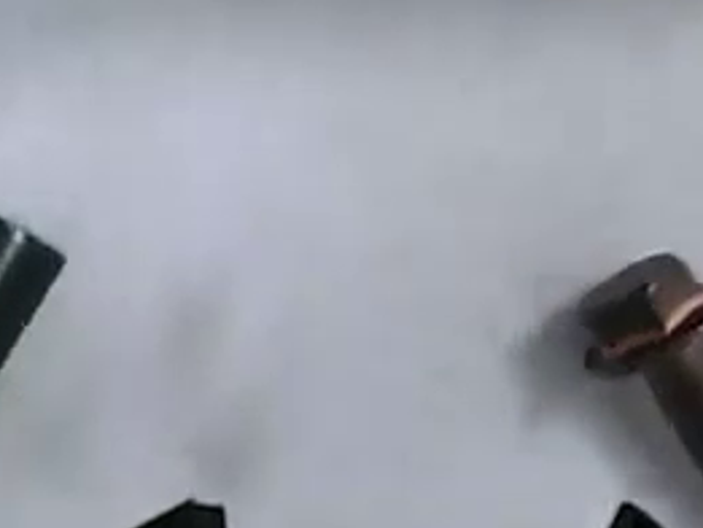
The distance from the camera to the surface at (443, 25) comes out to 182 millimeters.
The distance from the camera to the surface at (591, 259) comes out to 179 millimeters.
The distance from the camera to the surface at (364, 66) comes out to 179 millimeters.
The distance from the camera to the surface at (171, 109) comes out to 173 millimeters.
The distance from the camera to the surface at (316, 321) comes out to 171 millimeters.
